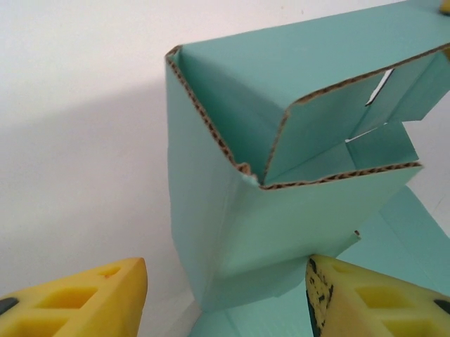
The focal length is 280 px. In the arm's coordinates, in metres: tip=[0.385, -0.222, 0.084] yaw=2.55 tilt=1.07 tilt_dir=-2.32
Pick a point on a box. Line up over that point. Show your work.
Box: at (281, 232)
Going straight down, the gripper lands at: (228, 270)
Error right in the picture ≈ 0.007 m
Error up in the picture ≈ 0.004 m
Picture right, in the arm's axes = (cos(yaw), sin(yaw)) = (cos(2.55), sin(2.55)) = (-0.830, 0.558)
Picture up, in the arm's axes = (-sin(yaw), cos(yaw)) = (-0.558, -0.830)
Move = error right * picture right + error up * picture up = 0.007 * (-0.830, 0.558) + 0.004 * (-0.558, -0.830) = (-0.008, 0.001) m
Goal = tip + move = (0.385, -0.222) + (-0.008, 0.001) = (0.377, -0.221) m
Length of the move = sqrt((-0.008)^2 + 0.001^2) = 0.008 m
Lined up to begin with (within 0.02 m)? 0.008 < 0.02, so yes
